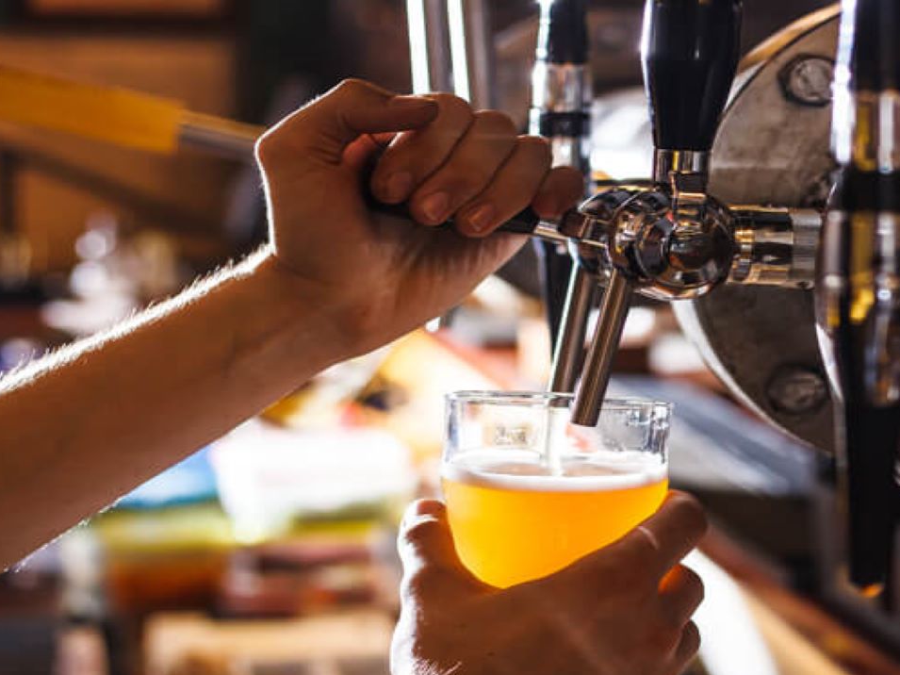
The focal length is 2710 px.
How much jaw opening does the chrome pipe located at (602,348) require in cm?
1.1 cm
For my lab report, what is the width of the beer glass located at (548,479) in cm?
7.1 cm
